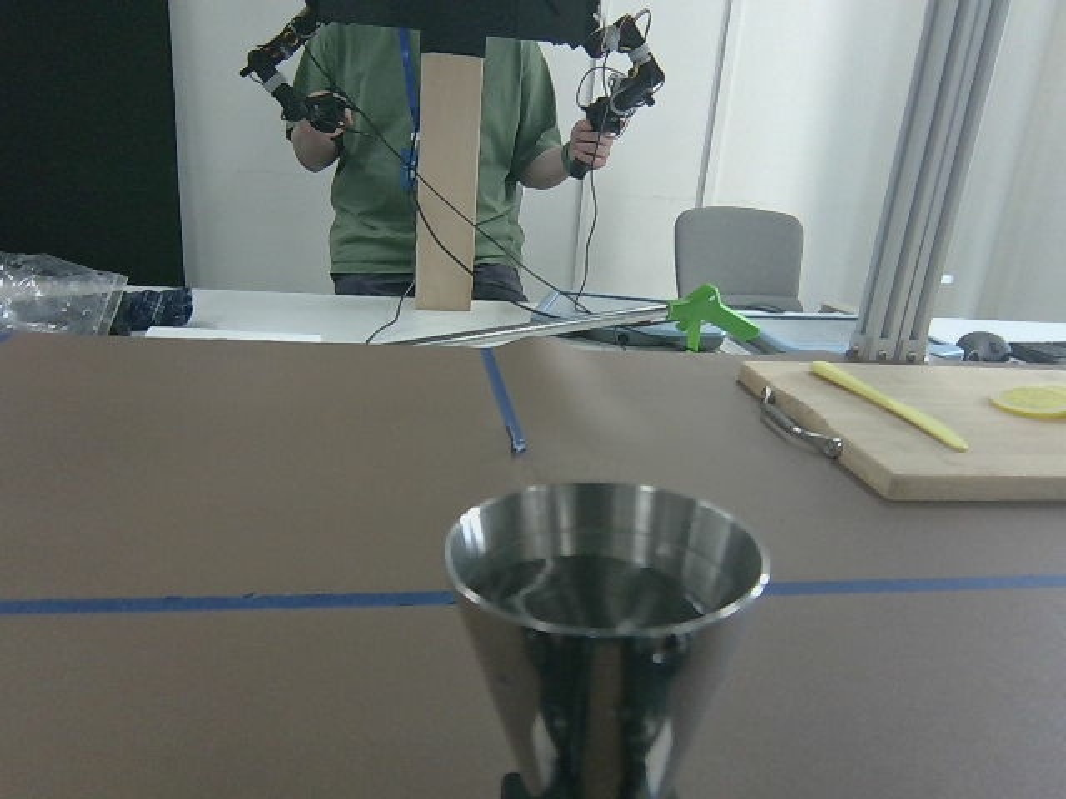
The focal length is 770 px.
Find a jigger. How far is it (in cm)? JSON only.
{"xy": [605, 591], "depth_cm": 17.4}
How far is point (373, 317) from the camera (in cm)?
126.3
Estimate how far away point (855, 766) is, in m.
0.290
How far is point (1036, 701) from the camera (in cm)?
33.4
